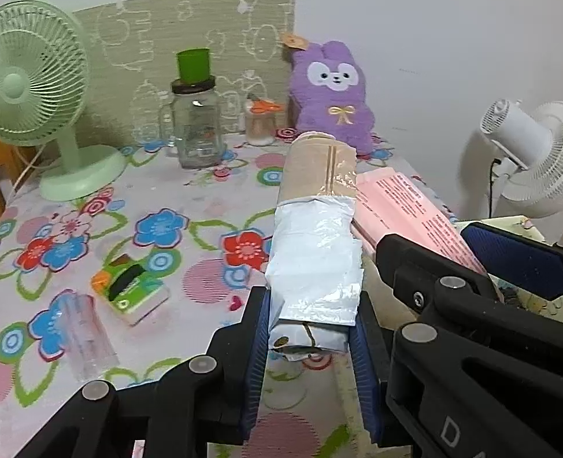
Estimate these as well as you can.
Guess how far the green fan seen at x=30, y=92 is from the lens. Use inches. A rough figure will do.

14 inches.

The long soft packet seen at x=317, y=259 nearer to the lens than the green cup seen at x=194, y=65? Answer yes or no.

Yes.

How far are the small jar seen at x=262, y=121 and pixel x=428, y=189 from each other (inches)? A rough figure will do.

12 inches.

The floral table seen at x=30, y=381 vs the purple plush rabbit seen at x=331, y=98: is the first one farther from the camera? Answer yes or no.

No.

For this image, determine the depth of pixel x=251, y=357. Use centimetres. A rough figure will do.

8 centimetres.

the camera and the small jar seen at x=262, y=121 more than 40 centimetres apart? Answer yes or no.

Yes.

